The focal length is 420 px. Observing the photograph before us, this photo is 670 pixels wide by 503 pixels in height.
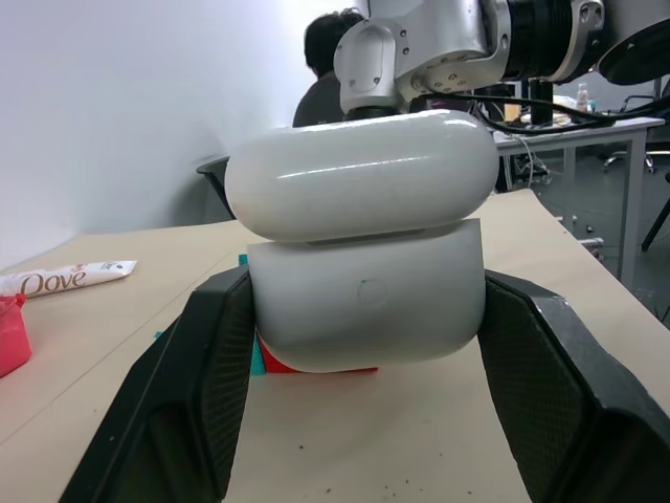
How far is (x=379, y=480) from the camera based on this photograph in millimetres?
197

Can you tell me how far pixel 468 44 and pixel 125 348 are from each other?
372mm

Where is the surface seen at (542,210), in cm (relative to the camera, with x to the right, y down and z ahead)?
(29.5, -6.3, 57.5)

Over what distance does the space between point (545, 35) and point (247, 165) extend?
0.901 feet

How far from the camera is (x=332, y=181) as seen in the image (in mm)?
77

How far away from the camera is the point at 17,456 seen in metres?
0.26

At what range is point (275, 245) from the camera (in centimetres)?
8.8

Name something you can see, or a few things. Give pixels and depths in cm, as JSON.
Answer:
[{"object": "white case", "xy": [365, 304], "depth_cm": 8.4}]

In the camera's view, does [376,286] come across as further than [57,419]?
No

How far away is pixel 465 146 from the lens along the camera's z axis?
7.8 centimetres

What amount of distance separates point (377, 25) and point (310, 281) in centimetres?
26.5

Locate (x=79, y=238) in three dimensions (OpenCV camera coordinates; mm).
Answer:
(-508, -34, 817)

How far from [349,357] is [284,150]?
0.147 feet

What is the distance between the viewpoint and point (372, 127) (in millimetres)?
80

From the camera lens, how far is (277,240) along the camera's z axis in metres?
0.09

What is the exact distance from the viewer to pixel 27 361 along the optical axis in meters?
0.38

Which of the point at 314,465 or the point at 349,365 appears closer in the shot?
the point at 349,365

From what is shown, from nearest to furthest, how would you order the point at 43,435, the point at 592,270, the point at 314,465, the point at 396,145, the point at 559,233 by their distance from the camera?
1. the point at 396,145
2. the point at 314,465
3. the point at 43,435
4. the point at 592,270
5. the point at 559,233
